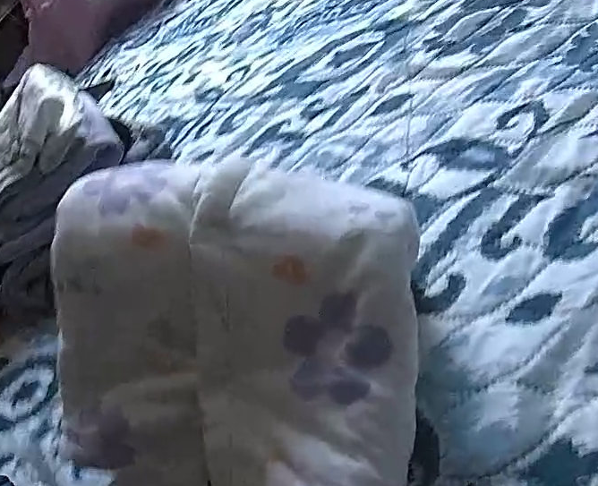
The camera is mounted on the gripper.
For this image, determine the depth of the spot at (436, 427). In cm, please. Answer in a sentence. The spot at (436, 427) is at a depth of 30.7cm.
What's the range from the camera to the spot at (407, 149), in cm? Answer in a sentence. Looking through the camera, the spot at (407, 149) is about 47.3cm away.
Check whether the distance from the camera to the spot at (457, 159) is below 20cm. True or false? False
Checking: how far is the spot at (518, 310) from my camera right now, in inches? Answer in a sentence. Seen from the camera, the spot at (518, 310) lies at a depth of 12.7in.
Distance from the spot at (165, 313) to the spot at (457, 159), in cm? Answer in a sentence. The 3D distance between the spot at (457, 159) and the spot at (165, 313) comes to 21.9cm.
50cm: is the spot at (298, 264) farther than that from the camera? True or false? False
